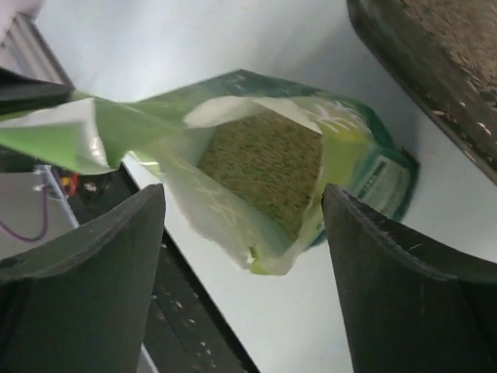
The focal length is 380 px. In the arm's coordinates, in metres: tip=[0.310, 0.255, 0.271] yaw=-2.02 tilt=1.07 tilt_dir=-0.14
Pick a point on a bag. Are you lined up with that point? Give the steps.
Bag: at (84, 136)
Where the gripper would land if it went straight down: (375, 189)
Error right in the image ≈ -0.056 m
Error up in the image ≈ 0.022 m
Image right, in the arm's axes = (cos(yaw), sin(yaw)) = (cos(-2.02), sin(-2.02)) = (-0.434, -0.901)
Image up, in the arm's axes = (-sin(yaw), cos(yaw)) = (0.901, -0.434)
Move = error right · image right + error up · image up = -0.056 · (-0.434, -0.901) + 0.022 · (0.901, -0.434) = (0.044, 0.041) m
New position = tip + move = (0.310, 0.255) + (0.044, 0.041) = (0.354, 0.296) m
Distance to move = √(0.044² + 0.041²) = 0.060 m
Lined up (within 0.02 m)? 0.060 ≥ 0.02, so no
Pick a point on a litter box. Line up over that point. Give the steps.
Litter box: at (425, 68)
Where the gripper would land if it went straight down: (375, 189)
Error right in the image ≈ 0.056 m
Error up in the image ≈ 0.084 m
Image right, in the arm's axes = (cos(yaw), sin(yaw)) = (cos(-2.02), sin(-2.02)) = (-0.434, -0.901)
Image up, in the arm's axes = (-sin(yaw), cos(yaw)) = (0.901, -0.434)
Move = error right · image right + error up · image up = 0.056 · (-0.434, -0.901) + 0.084 · (0.901, -0.434) = (0.051, -0.087) m
New position = tip + move = (0.310, 0.255) + (0.051, -0.087) = (0.361, 0.168) m
Distance to move = √(0.051² + (-0.087)²) = 0.101 m
Lined up to begin with (within 0.02 m)? 0.101 ≥ 0.02, so no
